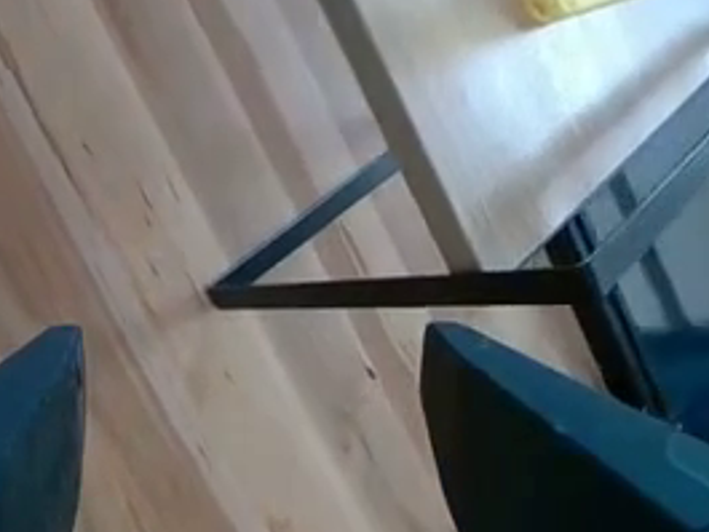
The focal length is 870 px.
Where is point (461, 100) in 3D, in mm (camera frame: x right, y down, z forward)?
(29, -47, 253)

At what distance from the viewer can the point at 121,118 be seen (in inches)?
13.42

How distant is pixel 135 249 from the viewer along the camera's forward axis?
0.343 meters

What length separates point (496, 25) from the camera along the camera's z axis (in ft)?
0.871

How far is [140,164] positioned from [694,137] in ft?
0.657

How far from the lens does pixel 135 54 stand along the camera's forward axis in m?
0.347

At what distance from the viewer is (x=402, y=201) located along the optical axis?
449 mm

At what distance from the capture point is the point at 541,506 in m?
0.085

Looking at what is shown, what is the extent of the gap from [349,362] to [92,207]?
149 mm

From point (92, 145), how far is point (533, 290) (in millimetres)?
183

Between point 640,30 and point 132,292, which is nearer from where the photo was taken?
point 640,30

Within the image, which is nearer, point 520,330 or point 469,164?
point 469,164

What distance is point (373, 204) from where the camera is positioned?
0.435 meters

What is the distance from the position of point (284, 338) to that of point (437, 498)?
0.125 metres

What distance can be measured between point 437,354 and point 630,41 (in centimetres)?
23.8

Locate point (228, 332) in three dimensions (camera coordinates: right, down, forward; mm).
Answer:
(-55, 29, 373)

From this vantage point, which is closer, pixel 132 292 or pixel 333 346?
pixel 132 292

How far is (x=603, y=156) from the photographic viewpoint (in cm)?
29.7

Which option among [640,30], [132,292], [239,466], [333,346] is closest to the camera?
[640,30]

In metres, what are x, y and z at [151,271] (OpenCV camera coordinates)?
(-0.083, 0.002, 0.348)

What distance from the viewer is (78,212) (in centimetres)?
32.6

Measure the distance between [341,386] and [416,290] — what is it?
15.2 centimetres

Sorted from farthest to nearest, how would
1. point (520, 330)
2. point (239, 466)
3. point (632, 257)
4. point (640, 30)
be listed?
1. point (520, 330)
2. point (239, 466)
3. point (640, 30)
4. point (632, 257)
